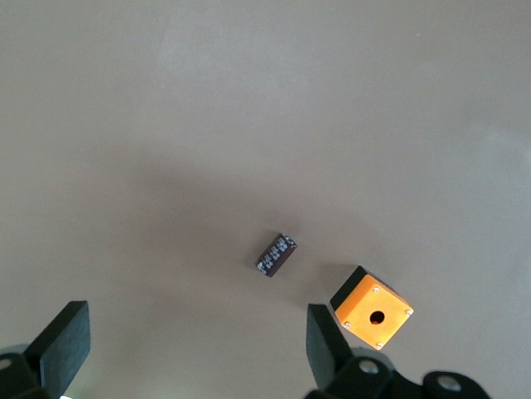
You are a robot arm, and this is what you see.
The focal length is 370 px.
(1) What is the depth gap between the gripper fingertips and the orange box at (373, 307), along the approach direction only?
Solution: 33.1 centimetres
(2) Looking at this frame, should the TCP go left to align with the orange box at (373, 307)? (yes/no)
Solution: no
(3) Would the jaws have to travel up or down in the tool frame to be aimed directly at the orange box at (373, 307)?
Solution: down
